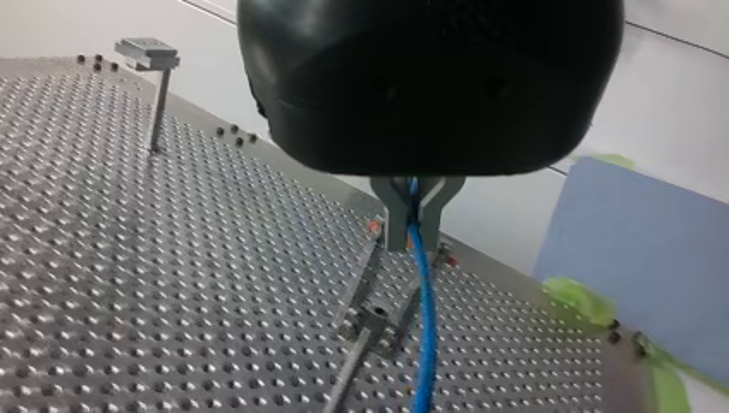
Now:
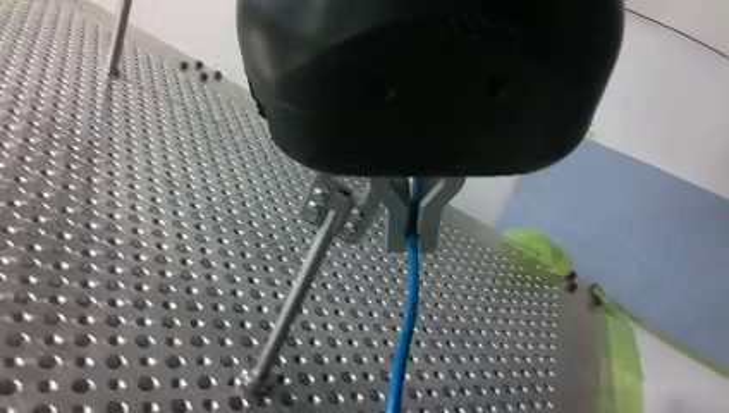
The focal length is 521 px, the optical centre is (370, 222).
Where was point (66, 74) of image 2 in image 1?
[110, 156]
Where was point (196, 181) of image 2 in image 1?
[236, 258]
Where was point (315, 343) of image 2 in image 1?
out of view
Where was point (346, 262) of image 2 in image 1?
hidden
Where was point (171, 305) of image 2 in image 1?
[217, 400]
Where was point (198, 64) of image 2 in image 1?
[233, 128]
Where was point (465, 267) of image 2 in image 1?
[503, 326]
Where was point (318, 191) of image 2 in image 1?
[355, 309]
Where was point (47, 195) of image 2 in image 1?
[99, 291]
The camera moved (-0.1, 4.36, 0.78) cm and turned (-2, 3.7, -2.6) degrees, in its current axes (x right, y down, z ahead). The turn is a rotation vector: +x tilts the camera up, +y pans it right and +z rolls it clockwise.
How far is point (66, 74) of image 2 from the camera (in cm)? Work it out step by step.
Match in image 1: (110, 156)
Lens distortion: small
Without the rotation = (110, 156) rotated by (2, -3.7, 2.6) degrees = (69, 122)
Shift in y = 122 - 74 = 48 px
Pixels from centre = 122 - 222 = -100 px
Depth = (focal length * move down - pixels from centre * move ahead) / shift = (521 * 4.36 - (-100) * 0.78) / 48 = (2271.56 - (-78)) / 48 = 2349.56 / 48 = 48.9 cm
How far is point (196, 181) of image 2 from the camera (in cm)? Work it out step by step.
Match in image 1: (236, 258)
Lens distortion: small
Without the rotation = (236, 258) rotated by (2, -3.7, 2.6) degrees = (199, 233)
Shift in y = 233 - 181 = 52 px
Pixels from centre = 233 - 222 = 11 px
Depth = (focal length * move down - pixels from centre * move ahead) / shift = (521 * 4.36 - 11 * 0.78) / 52 = (2271.56 - 8.58) / 52 = 2262.98 / 52 = 43.5 cm
